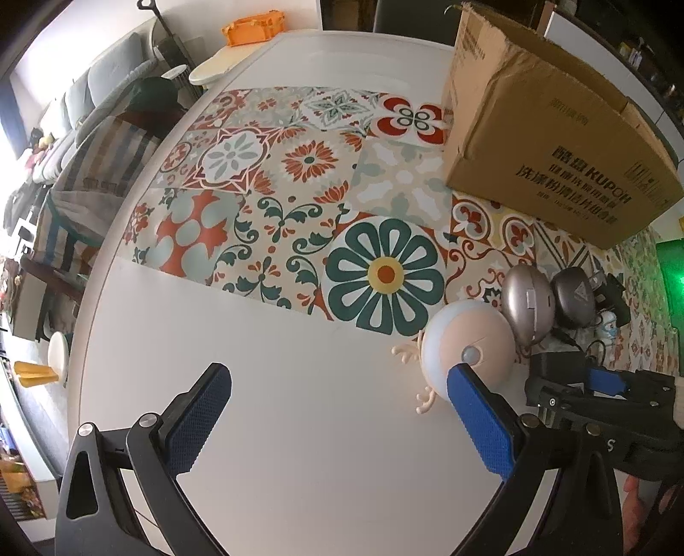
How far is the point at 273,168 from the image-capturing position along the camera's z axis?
0.752ft

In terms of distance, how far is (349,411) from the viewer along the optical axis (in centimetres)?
16.7

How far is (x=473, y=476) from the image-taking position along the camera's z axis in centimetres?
14.5

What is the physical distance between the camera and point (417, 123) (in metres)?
0.24

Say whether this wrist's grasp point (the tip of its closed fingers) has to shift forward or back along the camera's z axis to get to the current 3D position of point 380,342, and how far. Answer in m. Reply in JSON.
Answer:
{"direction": "forward", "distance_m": 0.049}

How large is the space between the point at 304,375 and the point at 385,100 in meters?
0.32

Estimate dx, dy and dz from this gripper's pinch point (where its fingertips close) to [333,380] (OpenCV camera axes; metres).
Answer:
(-0.004, 0.027, 0.043)

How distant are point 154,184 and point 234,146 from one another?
111mm

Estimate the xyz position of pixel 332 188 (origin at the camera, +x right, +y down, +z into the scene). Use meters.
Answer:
(-0.006, -0.089, 0.218)

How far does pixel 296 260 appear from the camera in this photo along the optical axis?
20.0cm

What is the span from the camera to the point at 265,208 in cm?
21.6

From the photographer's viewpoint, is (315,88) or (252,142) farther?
(315,88)

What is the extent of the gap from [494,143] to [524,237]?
0.10 m

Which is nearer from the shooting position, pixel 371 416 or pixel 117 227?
pixel 371 416

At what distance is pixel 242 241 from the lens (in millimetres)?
208

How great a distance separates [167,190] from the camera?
23.3cm

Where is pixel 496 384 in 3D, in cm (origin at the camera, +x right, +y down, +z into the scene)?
(10.1, 6.0, 13.9)

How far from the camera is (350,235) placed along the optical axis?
20.3 centimetres

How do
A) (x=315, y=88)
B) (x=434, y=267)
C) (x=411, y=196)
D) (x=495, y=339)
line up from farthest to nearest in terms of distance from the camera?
1. (x=315, y=88)
2. (x=411, y=196)
3. (x=434, y=267)
4. (x=495, y=339)

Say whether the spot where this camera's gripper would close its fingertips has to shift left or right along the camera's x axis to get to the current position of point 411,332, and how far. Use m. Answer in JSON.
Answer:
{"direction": "right", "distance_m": 0.051}

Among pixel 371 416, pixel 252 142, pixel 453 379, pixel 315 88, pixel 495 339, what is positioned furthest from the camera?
pixel 315 88

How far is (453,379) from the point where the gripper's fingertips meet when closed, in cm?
5.7

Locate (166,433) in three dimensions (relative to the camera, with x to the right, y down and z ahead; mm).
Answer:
(-52, 43, 58)

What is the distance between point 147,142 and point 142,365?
1.173ft

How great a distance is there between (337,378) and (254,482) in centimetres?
10.8

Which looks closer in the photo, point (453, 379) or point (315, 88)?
point (453, 379)

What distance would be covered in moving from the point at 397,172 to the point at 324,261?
0.11 meters
